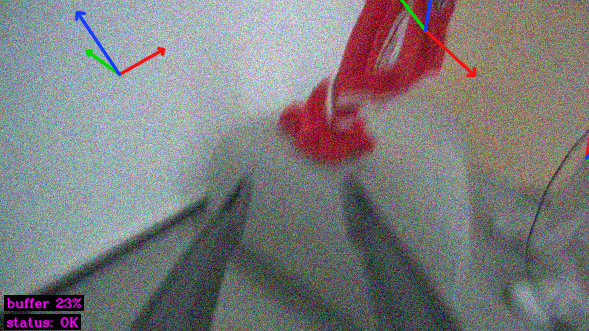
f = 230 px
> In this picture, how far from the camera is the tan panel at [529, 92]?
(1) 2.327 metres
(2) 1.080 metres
2
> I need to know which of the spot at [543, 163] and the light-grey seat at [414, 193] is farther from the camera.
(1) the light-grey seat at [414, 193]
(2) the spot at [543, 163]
2
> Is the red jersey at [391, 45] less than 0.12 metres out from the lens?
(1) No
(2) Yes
1
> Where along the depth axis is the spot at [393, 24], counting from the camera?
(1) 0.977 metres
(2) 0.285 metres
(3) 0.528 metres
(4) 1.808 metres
2
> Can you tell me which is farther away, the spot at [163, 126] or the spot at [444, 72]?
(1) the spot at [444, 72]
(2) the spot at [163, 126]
1
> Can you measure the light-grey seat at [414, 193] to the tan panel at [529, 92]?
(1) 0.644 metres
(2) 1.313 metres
2
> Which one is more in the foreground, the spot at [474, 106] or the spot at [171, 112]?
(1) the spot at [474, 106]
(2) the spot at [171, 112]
2
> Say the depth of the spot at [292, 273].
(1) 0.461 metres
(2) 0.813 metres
1
